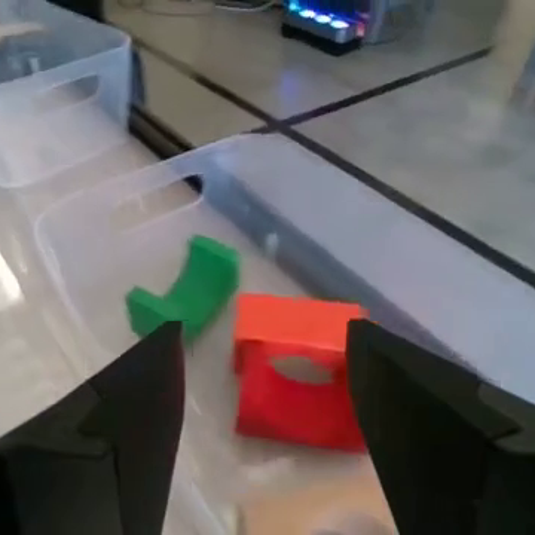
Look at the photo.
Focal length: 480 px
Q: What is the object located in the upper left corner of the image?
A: A clear plastic bin
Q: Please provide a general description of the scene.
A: Two dark gripper fingers extend over a translucent plastic bin that holds a red block with a curved cutout and a green arch-shaped block. A light tan object is partly visible at the bottom edge, and another clear bin stands at the upper left. In the background, there is a pale tiled floor with dark lines and a device with glowing blue lights.
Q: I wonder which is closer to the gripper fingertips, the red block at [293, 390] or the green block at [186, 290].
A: the red block
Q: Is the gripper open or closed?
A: The gripper is open.
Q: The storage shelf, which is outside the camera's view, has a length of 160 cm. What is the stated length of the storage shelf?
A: 160 cm
